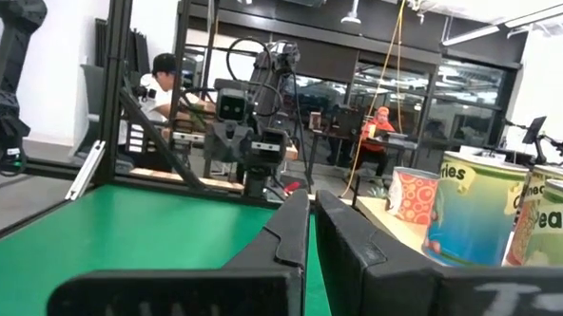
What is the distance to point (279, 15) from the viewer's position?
13.861 ft

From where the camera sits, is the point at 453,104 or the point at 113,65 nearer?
the point at 113,65

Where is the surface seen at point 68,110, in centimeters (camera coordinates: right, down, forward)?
(-240.2, -53.8, 352.6)

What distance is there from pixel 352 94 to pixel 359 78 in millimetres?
245

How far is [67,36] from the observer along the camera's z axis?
11.269 feet

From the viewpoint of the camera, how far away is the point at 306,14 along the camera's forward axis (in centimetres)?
423.7

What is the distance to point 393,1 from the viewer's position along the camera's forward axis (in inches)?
167.89

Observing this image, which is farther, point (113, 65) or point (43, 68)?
point (43, 68)

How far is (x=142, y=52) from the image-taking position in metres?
3.64

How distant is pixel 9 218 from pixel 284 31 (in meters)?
4.20

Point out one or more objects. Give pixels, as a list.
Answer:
- person (162,75)

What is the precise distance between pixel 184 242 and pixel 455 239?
0.43m

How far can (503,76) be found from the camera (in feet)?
14.38

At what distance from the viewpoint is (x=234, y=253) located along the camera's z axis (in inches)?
20.91

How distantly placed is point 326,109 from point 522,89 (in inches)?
109.61

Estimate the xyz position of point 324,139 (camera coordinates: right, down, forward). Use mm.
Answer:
(609, -267, 4355)

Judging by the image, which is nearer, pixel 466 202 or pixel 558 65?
pixel 466 202

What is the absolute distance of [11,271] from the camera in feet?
1.29
